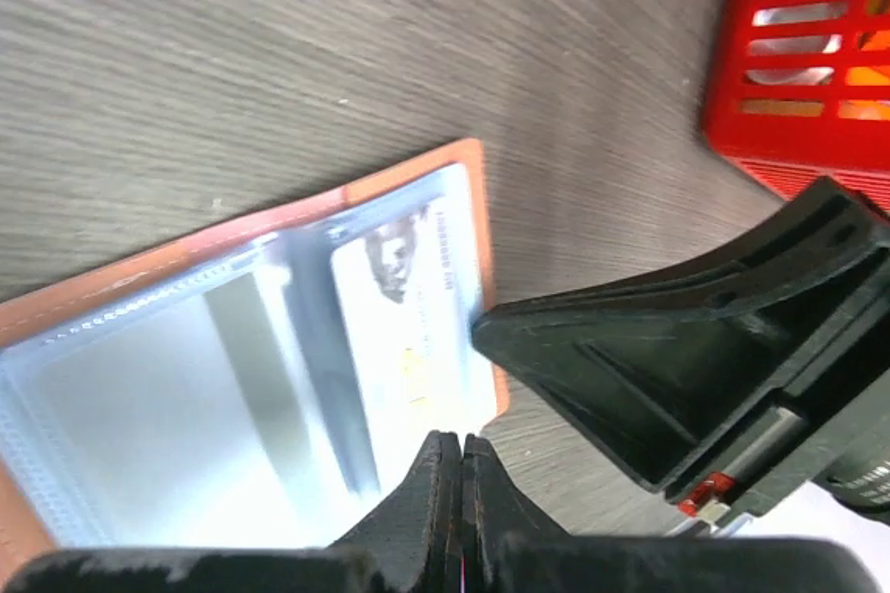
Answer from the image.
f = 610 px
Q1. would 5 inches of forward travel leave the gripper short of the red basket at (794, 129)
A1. yes

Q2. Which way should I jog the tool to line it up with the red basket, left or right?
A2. right

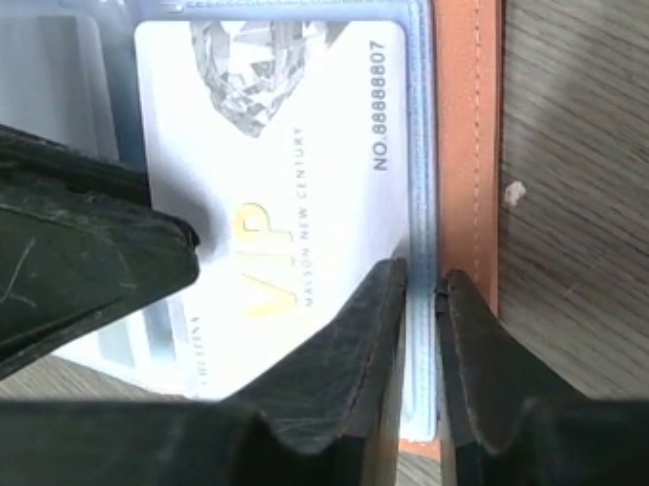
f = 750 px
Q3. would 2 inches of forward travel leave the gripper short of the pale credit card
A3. no

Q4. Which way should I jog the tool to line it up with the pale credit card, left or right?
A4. left

